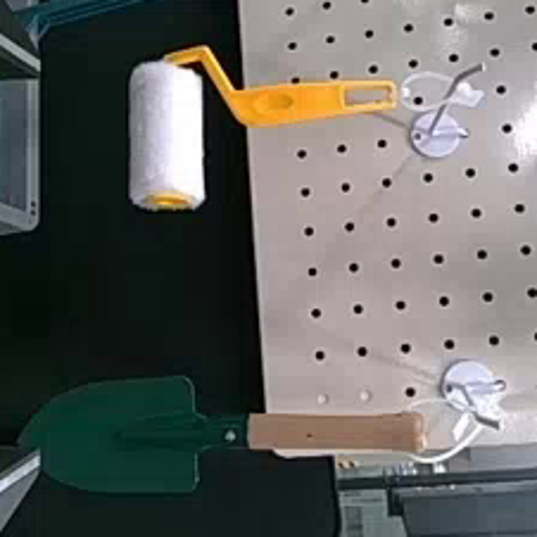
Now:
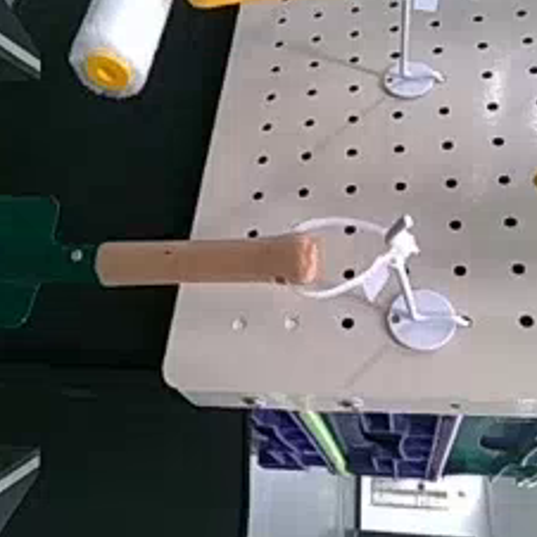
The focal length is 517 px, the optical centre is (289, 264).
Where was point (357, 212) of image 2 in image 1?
[404, 288]
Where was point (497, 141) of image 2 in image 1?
[519, 208]
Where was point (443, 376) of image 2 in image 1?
[486, 430]
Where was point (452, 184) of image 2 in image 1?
[482, 255]
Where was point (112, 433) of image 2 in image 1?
[224, 473]
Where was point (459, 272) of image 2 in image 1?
[493, 341]
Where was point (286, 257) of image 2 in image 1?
[405, 438]
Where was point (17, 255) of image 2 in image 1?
[174, 434]
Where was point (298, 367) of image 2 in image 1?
hidden
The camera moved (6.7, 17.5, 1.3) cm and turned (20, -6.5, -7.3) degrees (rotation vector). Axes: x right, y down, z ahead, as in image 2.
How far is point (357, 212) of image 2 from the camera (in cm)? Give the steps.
Match in image 1: (404, 288)
Lens distortion: small
With the camera's turn undone = (404, 288) rotated by (-20, 6.5, 7.3) degrees = (464, 505)
Parallax in y = 505 - 212 = 293 px
Pixels from centre = 505 - 264 = 241 px
Depth = (focal length * move down - pixels from centre * move ahead) / parallax = (517 * 17.5 - 241 * 1.3) / 293 = (9047.5 - 313.3) / 293 = 8734.2 / 293 = 29.8 cm
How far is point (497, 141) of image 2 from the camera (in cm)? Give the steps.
Match in image 1: (519, 208)
Lens distortion: small
With the camera's turn undone = (519, 208) rotated by (-20, 6.5, 7.3) degrees = (597, 430)
Parallax in y = 430 - 141 = 289 px
Pixels from centre = 430 - 264 = 166 px
Depth = (focal length * move down - pixels from centre * move ahead) / parallax = (517 * 17.5 - 166 * 1.3) / 289 = (9047.5 - 215.8) / 289 = 8831.7 / 289 = 30.6 cm
